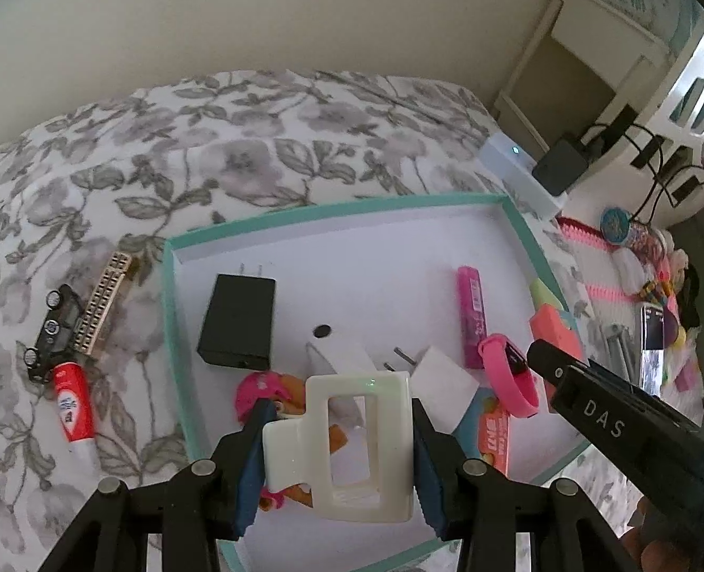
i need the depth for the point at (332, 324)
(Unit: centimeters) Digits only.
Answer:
21.3
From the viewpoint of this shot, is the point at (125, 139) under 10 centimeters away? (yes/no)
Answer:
no
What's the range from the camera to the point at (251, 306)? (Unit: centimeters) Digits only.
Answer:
18.0
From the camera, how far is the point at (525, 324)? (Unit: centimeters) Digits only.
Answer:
24.8
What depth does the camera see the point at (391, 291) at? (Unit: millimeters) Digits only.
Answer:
233
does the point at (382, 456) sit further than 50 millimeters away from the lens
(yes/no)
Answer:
yes
